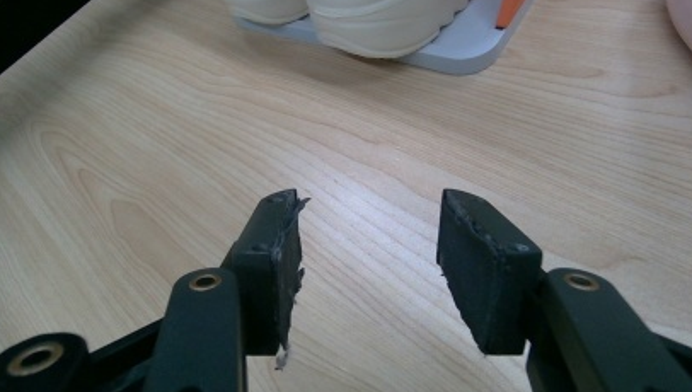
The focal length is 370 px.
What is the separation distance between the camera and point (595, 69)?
20.7cm

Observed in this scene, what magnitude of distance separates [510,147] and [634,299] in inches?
3.45

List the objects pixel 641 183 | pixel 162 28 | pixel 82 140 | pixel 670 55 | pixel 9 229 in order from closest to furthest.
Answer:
pixel 641 183, pixel 670 55, pixel 9 229, pixel 82 140, pixel 162 28

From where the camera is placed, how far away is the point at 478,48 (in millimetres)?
222

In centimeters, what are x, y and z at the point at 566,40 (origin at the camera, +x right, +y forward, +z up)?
(13.2, 22.3, 9.3)

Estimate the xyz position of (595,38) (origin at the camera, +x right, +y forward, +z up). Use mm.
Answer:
(146, 218, 92)

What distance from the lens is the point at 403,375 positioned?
0.514ft

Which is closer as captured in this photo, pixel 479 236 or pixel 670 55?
pixel 479 236

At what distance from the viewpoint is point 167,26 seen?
1.210 ft

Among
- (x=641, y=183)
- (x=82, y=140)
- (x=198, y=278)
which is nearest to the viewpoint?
(x=198, y=278)

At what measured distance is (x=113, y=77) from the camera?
0.349 metres

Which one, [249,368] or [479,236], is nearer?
[479,236]

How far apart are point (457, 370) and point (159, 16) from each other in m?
0.427

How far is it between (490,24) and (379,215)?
0.459 ft

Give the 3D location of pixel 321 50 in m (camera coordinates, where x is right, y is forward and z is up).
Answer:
(-0.019, 0.282, 0.111)

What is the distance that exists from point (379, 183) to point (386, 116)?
0.048 m

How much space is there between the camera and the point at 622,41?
21.2 centimetres

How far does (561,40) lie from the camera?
0.224 meters

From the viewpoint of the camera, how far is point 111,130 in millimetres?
307

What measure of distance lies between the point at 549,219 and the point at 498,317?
0.116 meters

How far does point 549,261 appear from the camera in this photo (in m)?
0.163

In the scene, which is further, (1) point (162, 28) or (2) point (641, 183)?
(1) point (162, 28)

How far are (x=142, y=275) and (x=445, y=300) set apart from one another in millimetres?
178
